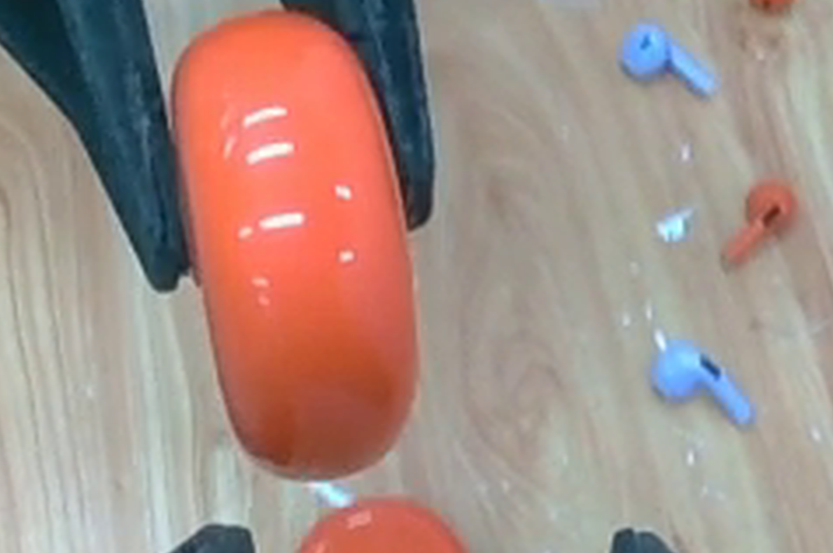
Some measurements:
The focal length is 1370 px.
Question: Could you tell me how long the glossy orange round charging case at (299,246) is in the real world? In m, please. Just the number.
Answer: 0.046

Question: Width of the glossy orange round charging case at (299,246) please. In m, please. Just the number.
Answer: 0.020

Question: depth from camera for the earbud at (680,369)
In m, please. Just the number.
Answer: 0.409

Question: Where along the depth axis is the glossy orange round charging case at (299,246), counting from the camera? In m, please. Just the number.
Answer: 0.123

